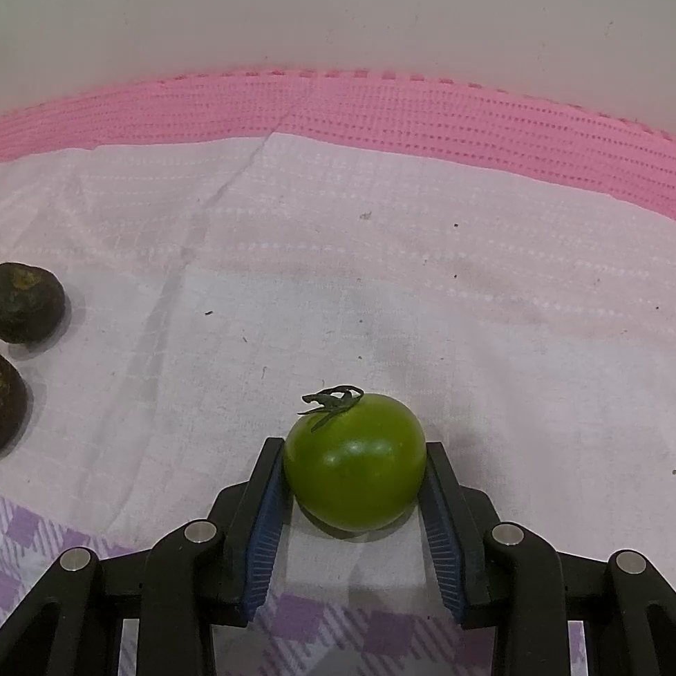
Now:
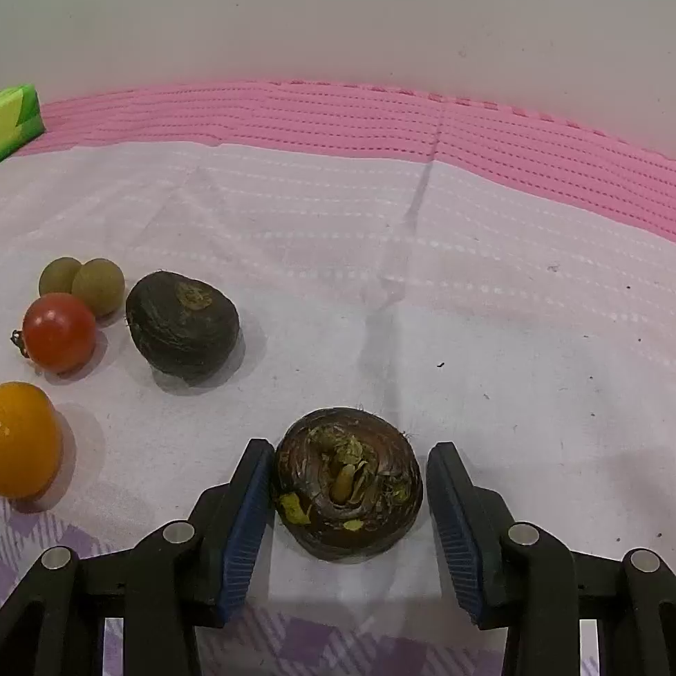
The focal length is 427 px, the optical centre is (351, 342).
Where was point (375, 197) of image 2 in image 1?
[206, 176]
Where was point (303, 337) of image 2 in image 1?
[111, 305]
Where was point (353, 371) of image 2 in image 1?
[142, 326]
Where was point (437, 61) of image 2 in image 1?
[307, 39]
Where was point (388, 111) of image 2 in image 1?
[254, 94]
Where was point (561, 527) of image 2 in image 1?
hidden
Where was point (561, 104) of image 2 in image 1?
[436, 63]
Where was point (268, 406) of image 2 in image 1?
[76, 362]
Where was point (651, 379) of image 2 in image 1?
[456, 316]
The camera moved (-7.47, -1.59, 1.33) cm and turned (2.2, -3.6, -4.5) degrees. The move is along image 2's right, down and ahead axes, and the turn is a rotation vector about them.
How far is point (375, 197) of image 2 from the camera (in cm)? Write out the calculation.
Same point in image 1: (206, 176)
Lens distortion: too large to triangulate
Depth by eye ≈ 21.8 cm
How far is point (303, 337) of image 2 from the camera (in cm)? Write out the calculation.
Same point in image 1: (111, 305)
Lens distortion: too large to triangulate
Depth by eye ≈ 15.7 cm
